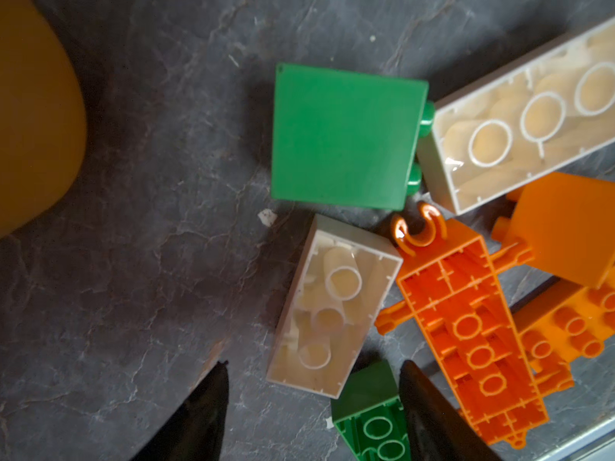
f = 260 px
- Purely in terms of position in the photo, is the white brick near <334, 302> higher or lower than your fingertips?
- Higher.
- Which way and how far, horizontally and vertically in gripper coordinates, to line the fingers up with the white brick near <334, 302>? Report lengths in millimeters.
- 7 mm right, 22 mm up.
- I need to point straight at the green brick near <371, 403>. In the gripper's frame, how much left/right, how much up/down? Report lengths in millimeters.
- 25 mm right, 26 mm down.
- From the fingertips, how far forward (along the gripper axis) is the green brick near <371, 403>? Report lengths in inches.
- 0.2 in.
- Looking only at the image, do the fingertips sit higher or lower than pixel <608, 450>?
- Higher.
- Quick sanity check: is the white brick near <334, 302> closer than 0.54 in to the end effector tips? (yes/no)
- No.
